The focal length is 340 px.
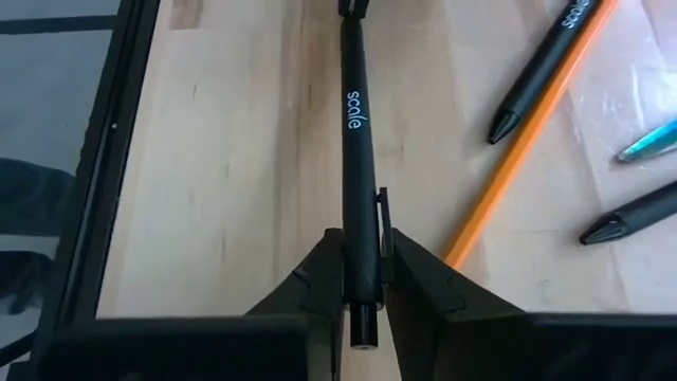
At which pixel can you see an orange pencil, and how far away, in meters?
(517, 159), 0.131 meters

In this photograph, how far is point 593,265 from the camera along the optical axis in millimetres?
120

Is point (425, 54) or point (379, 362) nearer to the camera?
point (379, 362)

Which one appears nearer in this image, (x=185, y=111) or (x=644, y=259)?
(x=644, y=259)

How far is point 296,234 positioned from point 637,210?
0.399ft

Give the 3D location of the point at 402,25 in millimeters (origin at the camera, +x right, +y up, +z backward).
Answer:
(30, 76, -159)

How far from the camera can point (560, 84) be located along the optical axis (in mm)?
140

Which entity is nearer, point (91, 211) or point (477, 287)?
point (477, 287)

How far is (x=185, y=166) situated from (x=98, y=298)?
57mm

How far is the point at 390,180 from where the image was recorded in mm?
134

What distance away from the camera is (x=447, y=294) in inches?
2.56

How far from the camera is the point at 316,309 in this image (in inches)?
2.36

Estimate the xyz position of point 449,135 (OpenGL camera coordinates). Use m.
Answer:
(0.045, 0.022, -0.139)

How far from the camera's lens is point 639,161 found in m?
0.132

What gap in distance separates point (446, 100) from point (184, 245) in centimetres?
12.0

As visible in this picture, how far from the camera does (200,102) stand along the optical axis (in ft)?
0.492

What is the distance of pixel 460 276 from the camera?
0.240 ft

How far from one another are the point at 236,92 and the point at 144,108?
41mm
